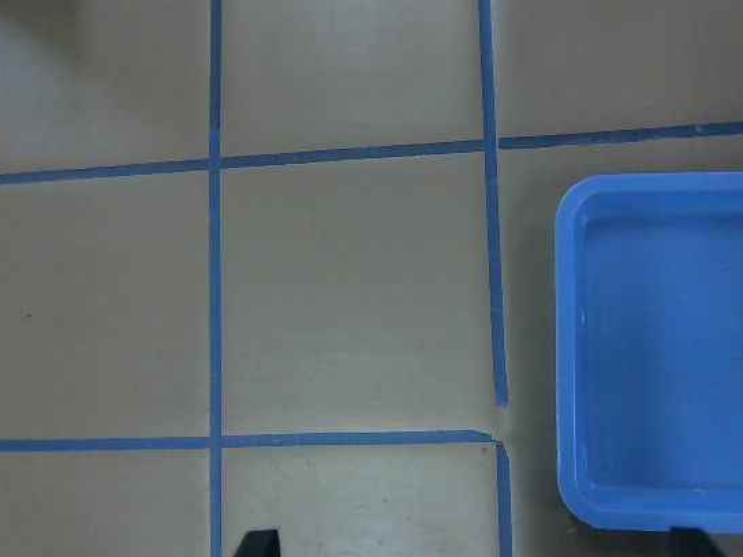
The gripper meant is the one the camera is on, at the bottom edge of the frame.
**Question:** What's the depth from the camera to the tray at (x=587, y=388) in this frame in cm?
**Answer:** 50.3

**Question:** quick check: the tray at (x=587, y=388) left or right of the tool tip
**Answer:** right

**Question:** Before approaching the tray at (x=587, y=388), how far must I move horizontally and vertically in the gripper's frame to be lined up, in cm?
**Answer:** 11.4 to the right, 4.2 down

